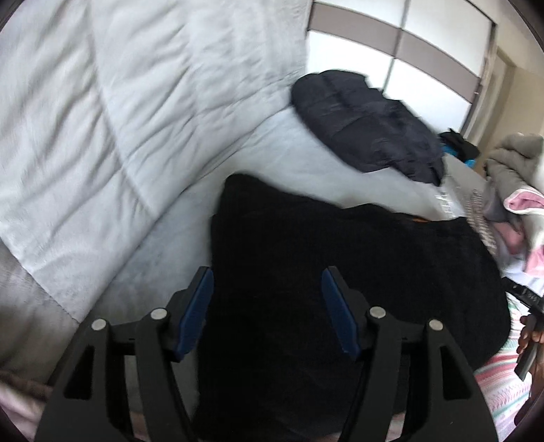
> Is the dark jacket located at (x=367, y=125) farther from the camera than the quilt located at (x=99, y=118), or is it the other way around?
the dark jacket
> How far apart, point to point, are the dark jacket located at (x=367, y=125) and the spot at (x=433, y=98)? Report lengths in cm.
151.3cm
> Tell me which of the spot at (x=418, y=114) and the spot at (x=335, y=76) is more distant from the lens.
the spot at (x=418, y=114)
> Give the depth of the spot at (x=172, y=319) relative to the camera. Report lengths in cm.
6.8cm
> Quick one: depth of the spot at (x=433, y=98)? Report lengths in cm.
118.4cm
> Checking: how far is the quilt located at (x=99, y=118) from the spot at (x=335, y=76)? Report lengths in cm.
64.6cm
> is the spot at (x=93, y=232) closer than 30cm to the camera
Reply YES or NO.
YES
